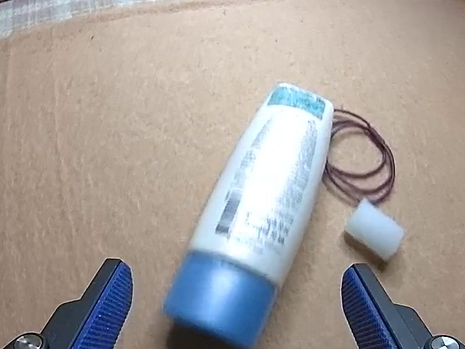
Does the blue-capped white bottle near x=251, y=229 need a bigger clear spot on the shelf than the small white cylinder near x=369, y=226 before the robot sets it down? yes
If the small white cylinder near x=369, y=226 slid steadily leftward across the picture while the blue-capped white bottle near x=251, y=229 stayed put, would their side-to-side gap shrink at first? yes
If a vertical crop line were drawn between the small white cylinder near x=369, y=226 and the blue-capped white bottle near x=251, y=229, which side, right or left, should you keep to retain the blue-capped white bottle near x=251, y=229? left
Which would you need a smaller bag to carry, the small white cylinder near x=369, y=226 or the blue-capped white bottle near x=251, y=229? the small white cylinder
